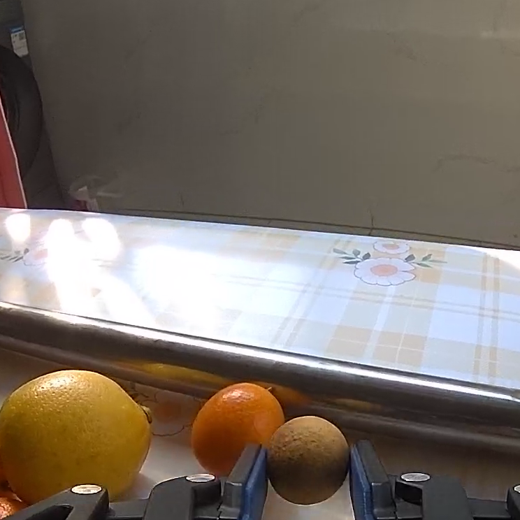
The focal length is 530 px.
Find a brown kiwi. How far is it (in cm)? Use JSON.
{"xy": [306, 451], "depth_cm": 13.1}
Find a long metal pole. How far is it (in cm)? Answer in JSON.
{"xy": [368, 398], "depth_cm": 21.7}
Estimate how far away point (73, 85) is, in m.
1.446
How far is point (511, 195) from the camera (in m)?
1.273
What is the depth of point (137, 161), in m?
1.554
